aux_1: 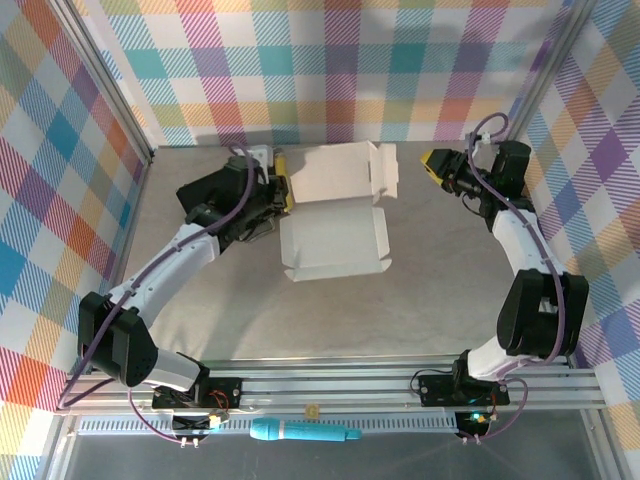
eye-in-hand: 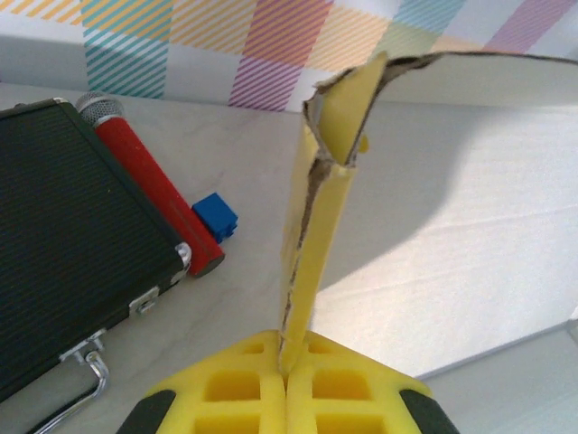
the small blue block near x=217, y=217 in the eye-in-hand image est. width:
0.033 m
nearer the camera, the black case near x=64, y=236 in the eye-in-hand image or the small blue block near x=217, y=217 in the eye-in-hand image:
The black case
